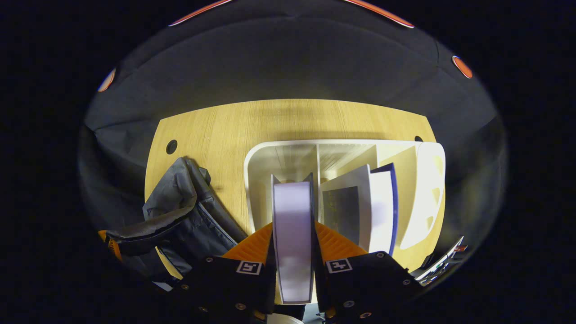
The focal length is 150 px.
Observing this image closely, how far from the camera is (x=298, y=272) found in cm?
9.5

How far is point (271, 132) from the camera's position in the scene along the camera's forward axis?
0.391 metres

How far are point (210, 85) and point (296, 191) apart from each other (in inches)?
14.90

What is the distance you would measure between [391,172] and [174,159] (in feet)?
1.932

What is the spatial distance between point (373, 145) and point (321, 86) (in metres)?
0.273

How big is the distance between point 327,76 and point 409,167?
29.9 cm

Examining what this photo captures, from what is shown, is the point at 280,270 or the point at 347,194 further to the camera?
the point at 347,194

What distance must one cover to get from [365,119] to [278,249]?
0.448 meters

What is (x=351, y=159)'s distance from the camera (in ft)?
0.810

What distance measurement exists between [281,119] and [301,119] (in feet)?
0.186

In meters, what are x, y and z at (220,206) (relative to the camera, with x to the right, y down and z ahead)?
(-0.179, 0.122, 0.333)

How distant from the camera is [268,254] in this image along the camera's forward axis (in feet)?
0.279

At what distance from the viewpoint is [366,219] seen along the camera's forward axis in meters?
0.108

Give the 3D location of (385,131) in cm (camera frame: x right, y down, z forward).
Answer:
(31.3, -12.6, 37.7)

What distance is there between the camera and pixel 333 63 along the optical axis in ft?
0.764

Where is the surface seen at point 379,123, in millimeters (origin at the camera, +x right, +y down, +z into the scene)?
(293, -154, 382)

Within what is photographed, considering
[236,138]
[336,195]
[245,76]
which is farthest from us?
[236,138]

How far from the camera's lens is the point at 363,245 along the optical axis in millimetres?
104

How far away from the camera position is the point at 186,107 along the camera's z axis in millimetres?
370

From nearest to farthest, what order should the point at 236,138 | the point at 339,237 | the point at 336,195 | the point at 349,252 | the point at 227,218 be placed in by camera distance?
the point at 349,252
the point at 339,237
the point at 336,195
the point at 227,218
the point at 236,138

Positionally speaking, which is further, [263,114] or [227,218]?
[263,114]

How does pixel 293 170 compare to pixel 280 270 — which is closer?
pixel 280 270

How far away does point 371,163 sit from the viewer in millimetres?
188
